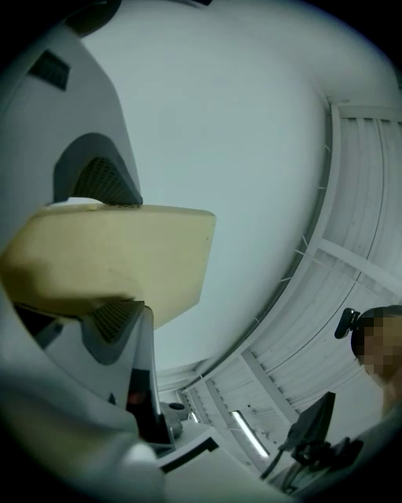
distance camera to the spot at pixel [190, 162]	19 inches
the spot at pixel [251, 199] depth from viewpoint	27 inches
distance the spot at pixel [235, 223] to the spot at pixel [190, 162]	17 inches
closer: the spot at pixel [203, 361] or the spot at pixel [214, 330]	the spot at pixel [214, 330]
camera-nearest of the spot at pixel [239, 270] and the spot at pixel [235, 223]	the spot at pixel [235, 223]
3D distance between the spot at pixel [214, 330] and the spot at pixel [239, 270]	31 inches
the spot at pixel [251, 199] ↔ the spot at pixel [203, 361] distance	121 inches
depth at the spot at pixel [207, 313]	39 inches
